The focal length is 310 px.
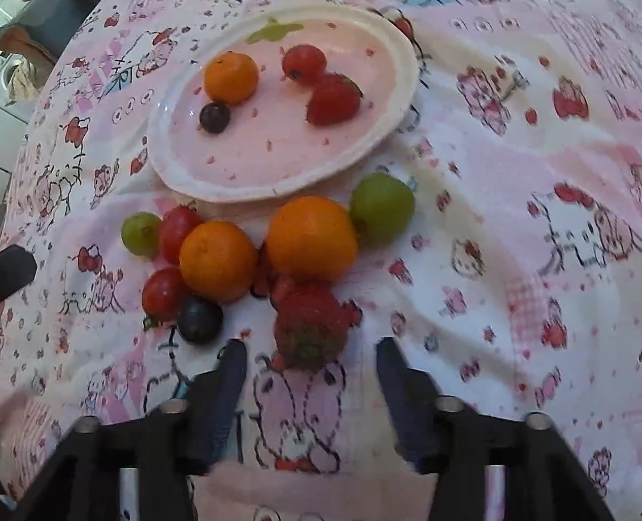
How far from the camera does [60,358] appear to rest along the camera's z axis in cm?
18.2

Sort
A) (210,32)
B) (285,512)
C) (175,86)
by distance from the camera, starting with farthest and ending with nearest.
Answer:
(210,32), (175,86), (285,512)

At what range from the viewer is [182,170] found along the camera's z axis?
0.614ft

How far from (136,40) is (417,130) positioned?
0.38 metres

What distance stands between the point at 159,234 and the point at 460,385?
0.600ft

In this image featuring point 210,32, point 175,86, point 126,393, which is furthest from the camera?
point 210,32

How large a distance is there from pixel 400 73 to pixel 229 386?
0.633ft

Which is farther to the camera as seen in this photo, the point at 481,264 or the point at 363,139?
the point at 363,139

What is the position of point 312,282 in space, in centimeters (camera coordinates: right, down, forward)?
(-0.4, 1.0, 14.1)

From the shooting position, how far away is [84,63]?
27.0cm

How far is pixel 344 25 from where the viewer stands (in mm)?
198

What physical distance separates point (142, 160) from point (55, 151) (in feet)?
0.55

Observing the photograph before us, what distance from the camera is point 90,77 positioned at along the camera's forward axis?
0.26 metres

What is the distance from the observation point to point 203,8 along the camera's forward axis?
0.27m

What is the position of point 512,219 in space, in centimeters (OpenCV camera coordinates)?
(8.8, -1.9, 12.3)

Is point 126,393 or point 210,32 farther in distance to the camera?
point 210,32

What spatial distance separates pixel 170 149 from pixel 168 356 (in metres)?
0.14

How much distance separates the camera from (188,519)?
0.132 ft

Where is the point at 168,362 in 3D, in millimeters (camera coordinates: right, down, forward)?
(-83, 56, 149)

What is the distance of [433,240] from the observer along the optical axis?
146 mm

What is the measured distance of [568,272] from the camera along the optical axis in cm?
11.0

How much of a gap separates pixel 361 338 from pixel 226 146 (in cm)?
16.0

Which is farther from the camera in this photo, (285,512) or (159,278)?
(159,278)
